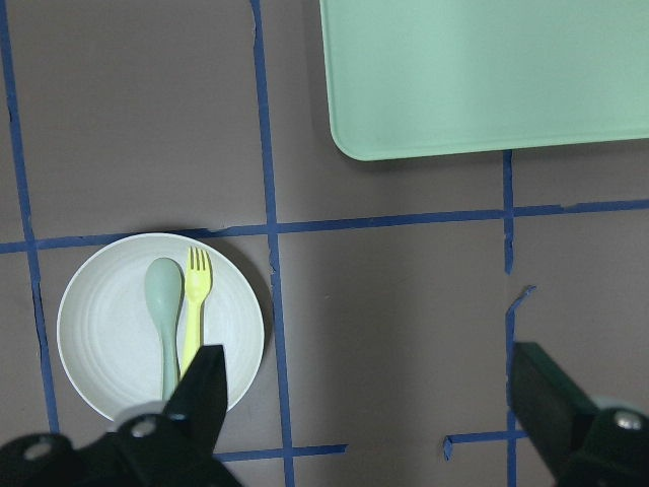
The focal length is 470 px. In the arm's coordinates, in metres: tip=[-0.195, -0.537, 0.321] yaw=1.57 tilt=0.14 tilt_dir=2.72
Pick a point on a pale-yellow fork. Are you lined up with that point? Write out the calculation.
Pale-yellow fork: at (192, 314)
Where the gripper would land: (334, 254)
Offset right in the picture ≈ -0.144 m
Offset up in the picture ≈ -0.057 m
Picture right, in the arm's axes = (cos(yaw), sin(yaw)) = (cos(1.57), sin(1.57)) = (0.001, 1.000)
Picture up, in the arm's axes = (-sin(yaw), cos(yaw)) = (-1.000, 0.001)
Move = offset right × picture right + offset up × picture up = -0.144 × (0.001, 1.000) + (-0.057) × (-1.000, 0.001) = (0.057, -0.144) m
New position = tip + move = (-0.195, -0.537) + (0.057, -0.144) = (-0.138, -0.681) m
Length of the move = √(0.057² + (-0.144)²) = 0.155 m
Lined up (within 0.02 m)? 0.155 ≥ 0.02, so no
